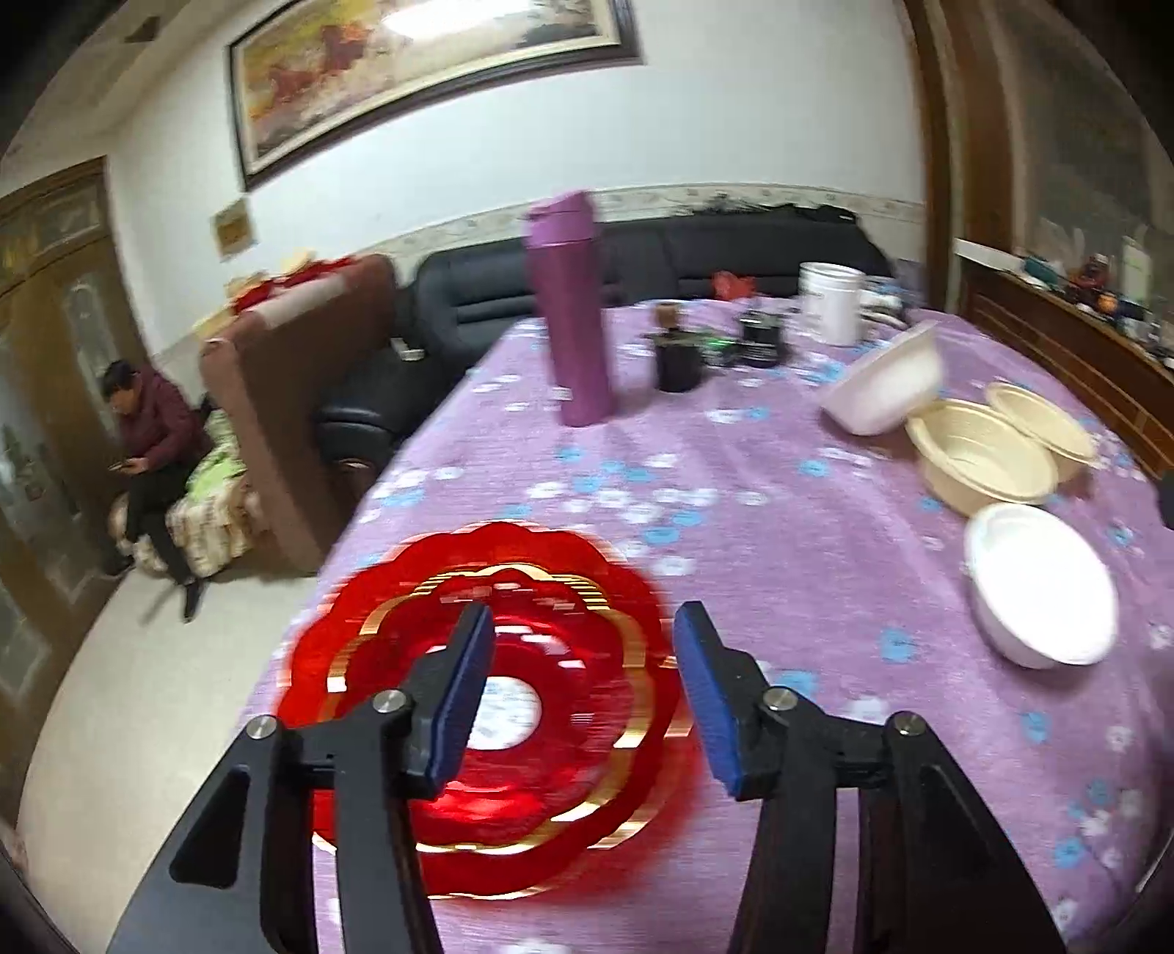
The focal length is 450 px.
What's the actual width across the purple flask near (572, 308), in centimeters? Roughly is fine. 6 centimeters
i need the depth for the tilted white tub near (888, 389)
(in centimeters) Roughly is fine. 29 centimeters
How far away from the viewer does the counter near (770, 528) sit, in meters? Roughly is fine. 0.29 meters
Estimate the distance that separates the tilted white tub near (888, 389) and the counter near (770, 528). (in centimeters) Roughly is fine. 15 centimeters
